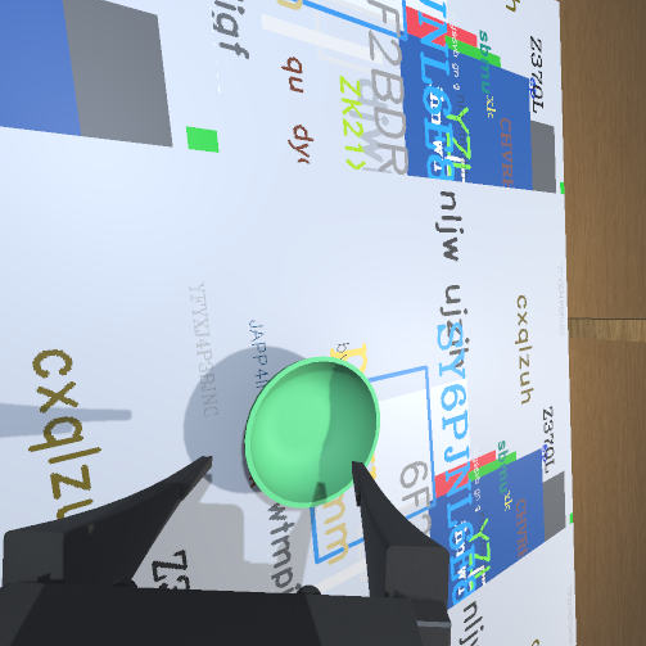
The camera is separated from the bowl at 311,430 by 23.2cm.
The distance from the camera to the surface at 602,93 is 190.6cm.
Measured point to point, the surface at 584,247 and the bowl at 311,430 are 221.0cm apart.
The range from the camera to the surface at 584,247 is 186.0cm.
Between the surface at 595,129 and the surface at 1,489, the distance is 261.3cm.
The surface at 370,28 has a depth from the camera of 25.2cm.
